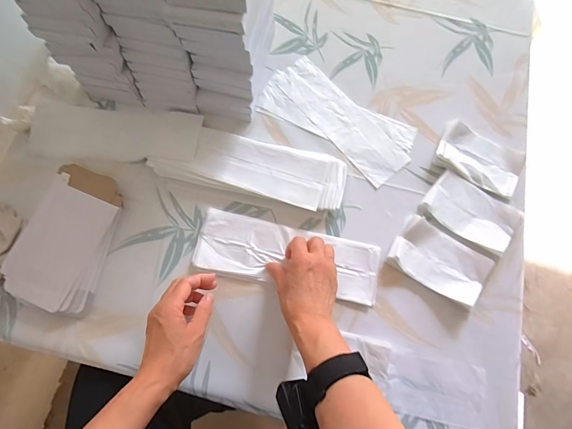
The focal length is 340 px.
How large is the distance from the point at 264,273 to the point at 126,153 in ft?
0.89

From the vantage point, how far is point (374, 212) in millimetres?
498

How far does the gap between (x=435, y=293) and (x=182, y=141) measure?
0.42 meters

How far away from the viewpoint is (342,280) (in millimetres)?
473

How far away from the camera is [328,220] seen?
496mm

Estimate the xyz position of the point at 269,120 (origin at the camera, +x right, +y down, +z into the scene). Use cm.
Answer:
(-2.6, -14.7, 53.7)

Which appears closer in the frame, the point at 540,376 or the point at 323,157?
the point at 323,157

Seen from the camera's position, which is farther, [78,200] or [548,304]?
[548,304]

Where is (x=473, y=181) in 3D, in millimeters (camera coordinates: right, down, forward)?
(277, -49, 501)

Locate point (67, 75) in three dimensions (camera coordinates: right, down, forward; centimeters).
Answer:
(-32.4, -20.6, 51.5)

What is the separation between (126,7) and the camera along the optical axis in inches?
15.97

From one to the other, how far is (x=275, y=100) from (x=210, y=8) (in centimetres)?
20.4

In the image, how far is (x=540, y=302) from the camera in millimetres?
874

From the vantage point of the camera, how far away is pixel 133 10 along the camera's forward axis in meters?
0.41

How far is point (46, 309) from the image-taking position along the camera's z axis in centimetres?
43.8

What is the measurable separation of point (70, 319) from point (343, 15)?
0.63 m

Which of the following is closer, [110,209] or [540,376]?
[110,209]

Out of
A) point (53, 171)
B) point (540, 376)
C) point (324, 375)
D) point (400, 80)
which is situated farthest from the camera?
point (540, 376)

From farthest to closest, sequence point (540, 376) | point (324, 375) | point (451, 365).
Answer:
point (540, 376), point (451, 365), point (324, 375)

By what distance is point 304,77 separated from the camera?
1.839 feet

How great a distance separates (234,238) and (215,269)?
5.0 centimetres

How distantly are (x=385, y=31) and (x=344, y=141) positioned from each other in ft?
0.73

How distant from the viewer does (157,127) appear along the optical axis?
1.718ft
